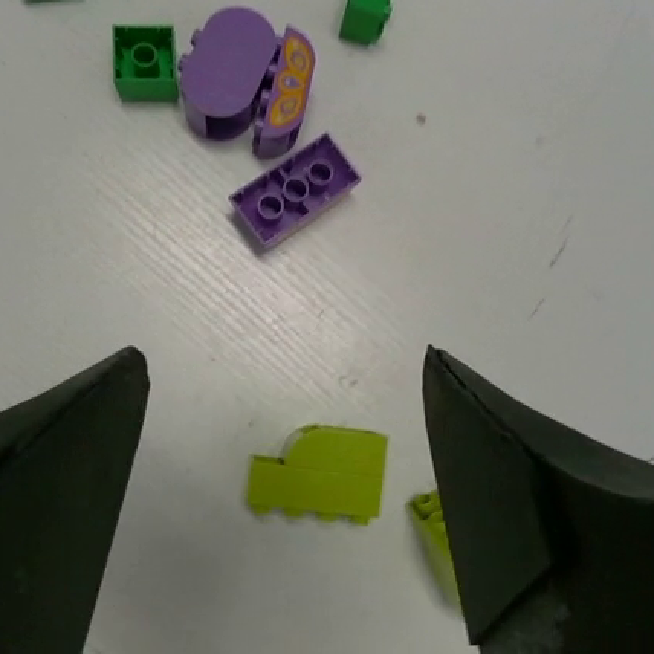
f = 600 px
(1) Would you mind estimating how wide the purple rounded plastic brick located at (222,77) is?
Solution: approx. 0.04 m
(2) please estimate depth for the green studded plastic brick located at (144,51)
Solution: approx. 0.31 m
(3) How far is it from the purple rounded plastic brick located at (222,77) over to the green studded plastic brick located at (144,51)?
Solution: approx. 0.05 m
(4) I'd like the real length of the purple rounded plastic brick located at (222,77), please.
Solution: approx. 0.07 m
